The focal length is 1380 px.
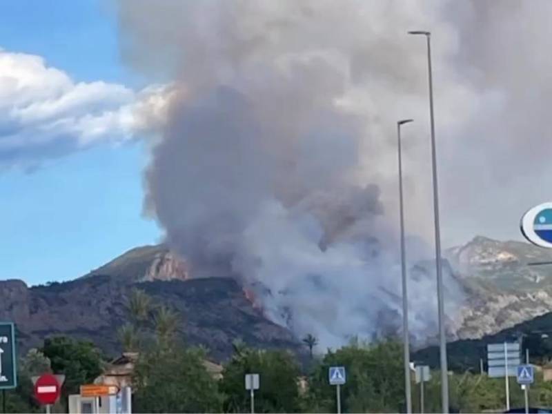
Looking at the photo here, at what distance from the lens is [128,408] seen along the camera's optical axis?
54750mm

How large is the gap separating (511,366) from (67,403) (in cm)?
3584

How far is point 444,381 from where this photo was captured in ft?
125

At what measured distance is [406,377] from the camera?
50.2 m

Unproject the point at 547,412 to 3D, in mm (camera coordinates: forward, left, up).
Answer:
(48406, -9536, -7234)

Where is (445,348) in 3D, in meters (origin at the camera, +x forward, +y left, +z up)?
(38.62, -4.75, -3.97)

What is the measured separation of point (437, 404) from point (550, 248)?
6148 centimetres

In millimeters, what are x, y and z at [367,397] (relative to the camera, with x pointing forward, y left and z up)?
(79500, -5273, -10965)

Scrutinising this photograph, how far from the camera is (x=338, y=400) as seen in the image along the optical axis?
5591 cm

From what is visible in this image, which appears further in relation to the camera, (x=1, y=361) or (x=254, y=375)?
(x=254, y=375)

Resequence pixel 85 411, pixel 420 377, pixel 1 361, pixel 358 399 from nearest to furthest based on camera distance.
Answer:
pixel 1 361 < pixel 420 377 < pixel 85 411 < pixel 358 399

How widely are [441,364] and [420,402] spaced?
29.1 m

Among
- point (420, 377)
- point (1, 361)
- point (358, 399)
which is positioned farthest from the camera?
point (358, 399)

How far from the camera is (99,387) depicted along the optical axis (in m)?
53.9

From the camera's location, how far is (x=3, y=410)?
4609 cm

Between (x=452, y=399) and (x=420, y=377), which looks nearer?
(x=420, y=377)

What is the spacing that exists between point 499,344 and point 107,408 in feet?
50.8

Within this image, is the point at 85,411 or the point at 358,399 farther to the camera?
the point at 358,399

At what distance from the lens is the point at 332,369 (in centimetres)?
5097

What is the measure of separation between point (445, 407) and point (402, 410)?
134 ft

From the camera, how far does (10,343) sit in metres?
31.2

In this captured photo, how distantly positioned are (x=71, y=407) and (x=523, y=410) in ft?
73.6

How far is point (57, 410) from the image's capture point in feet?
259
